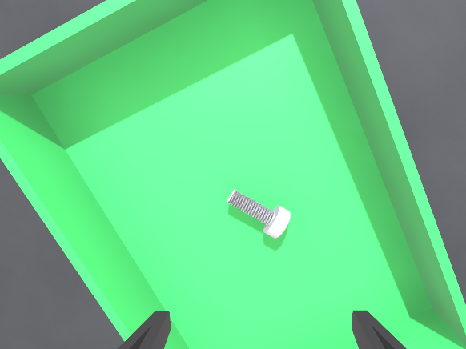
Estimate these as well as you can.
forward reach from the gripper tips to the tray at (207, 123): 0.100 metres
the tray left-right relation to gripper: Left
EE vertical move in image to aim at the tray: Up
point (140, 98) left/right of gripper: Left
